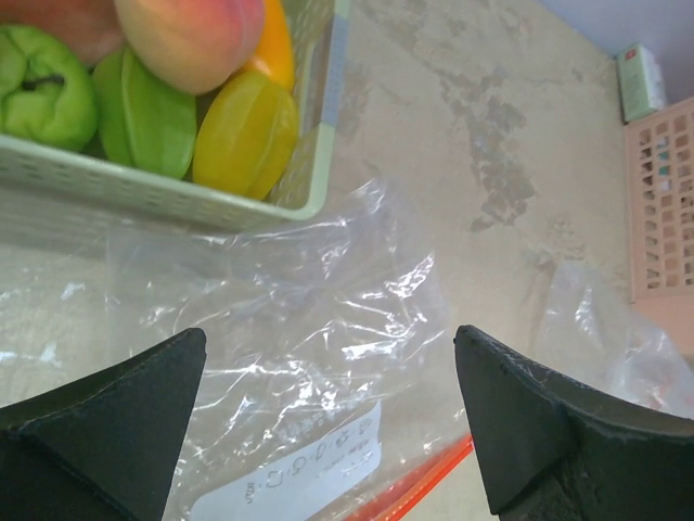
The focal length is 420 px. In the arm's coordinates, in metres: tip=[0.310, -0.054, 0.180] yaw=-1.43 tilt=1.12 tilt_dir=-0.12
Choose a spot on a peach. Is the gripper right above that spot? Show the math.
Peach: pixel (193, 42)
Going straight down, the gripper lands at: (224, 347)
Offset right in the picture ≈ -0.048 m
Offset up in the picture ≈ 0.143 m
Picture right, in the arm's axes = (cos(yaw), sin(yaw)) = (cos(-1.43), sin(-1.43)) = (0.140, -0.990)
Picture up, in the arm's axes = (-sin(yaw), cos(yaw)) = (0.990, 0.140)
Move = offset right × picture right + offset up × picture up = -0.048 × (0.140, -0.990) + 0.143 × (0.990, 0.140) = (0.135, 0.068) m
Target = tip + move = (0.310, -0.054) + (0.135, 0.068) = (0.445, 0.014) m
Distance to move = √(0.135² + 0.068²) = 0.151 m
Lined up (within 0.02 m)? 0.151 ≥ 0.02, so no
